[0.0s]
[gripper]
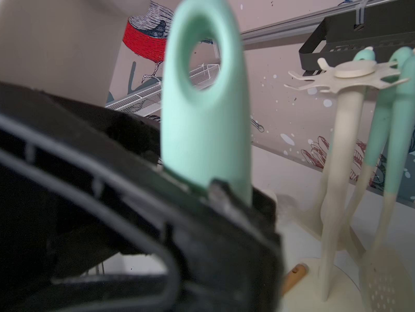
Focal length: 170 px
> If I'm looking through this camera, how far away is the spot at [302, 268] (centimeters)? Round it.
38 cm
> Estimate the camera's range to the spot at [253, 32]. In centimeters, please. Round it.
55 cm
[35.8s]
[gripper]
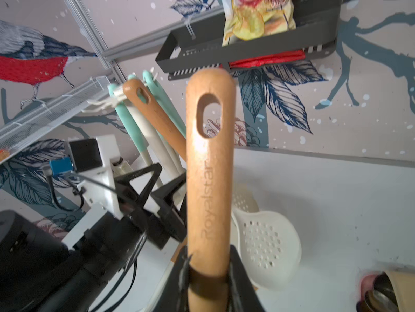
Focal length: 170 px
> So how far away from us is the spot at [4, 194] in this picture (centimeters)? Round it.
55 cm
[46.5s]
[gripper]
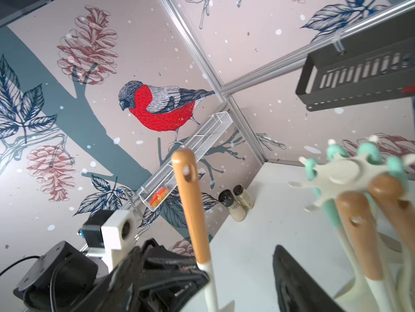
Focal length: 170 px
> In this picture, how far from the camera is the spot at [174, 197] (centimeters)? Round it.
74 cm
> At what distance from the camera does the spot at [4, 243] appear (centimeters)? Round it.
48 cm
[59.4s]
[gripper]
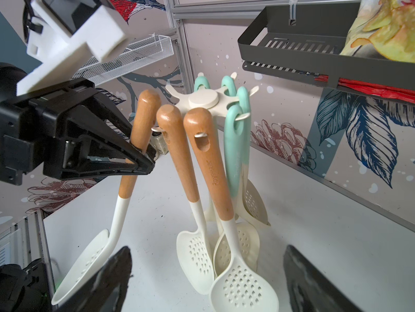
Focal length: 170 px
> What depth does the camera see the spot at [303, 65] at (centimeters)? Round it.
30 cm
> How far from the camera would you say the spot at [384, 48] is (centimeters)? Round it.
23 cm
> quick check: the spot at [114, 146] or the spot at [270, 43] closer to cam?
the spot at [114, 146]
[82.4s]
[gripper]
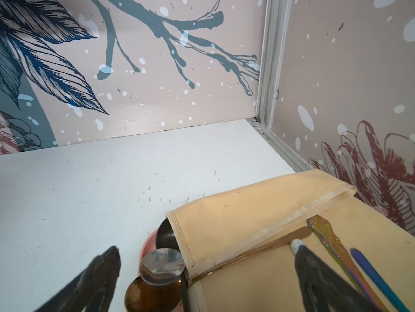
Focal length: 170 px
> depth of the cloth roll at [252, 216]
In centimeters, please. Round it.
22 cm
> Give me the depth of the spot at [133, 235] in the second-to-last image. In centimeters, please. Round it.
51 cm
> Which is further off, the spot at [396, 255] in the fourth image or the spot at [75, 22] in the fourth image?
the spot at [396, 255] in the fourth image
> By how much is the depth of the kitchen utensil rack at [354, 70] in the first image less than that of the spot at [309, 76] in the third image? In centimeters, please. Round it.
30 cm
